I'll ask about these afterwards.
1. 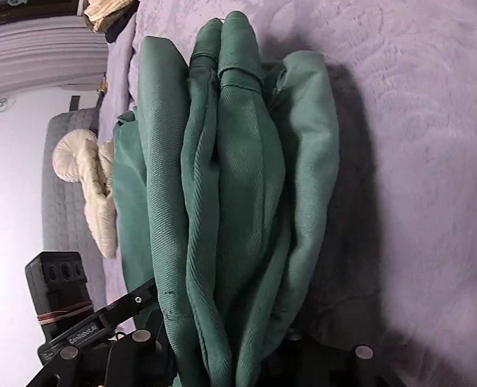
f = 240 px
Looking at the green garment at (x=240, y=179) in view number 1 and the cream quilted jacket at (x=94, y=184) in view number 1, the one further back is the cream quilted jacket.
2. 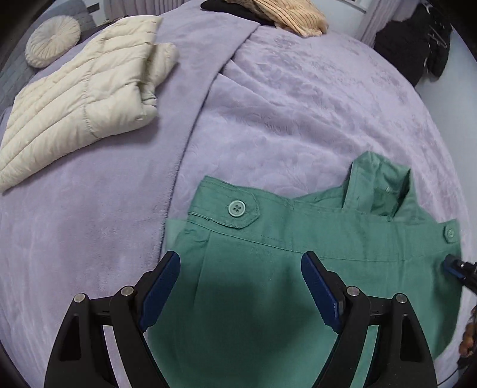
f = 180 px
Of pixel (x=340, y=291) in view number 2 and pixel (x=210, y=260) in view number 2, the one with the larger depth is pixel (x=210, y=260) in view number 2.
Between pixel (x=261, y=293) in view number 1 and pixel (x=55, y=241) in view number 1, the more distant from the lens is pixel (x=55, y=241) in view number 1.
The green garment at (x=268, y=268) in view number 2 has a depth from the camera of 152 mm.
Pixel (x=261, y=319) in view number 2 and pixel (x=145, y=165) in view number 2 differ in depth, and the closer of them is pixel (x=261, y=319) in view number 2.
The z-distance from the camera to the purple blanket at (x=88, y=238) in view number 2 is 134 mm.
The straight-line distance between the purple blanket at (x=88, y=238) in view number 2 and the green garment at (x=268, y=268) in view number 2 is 174 mm.
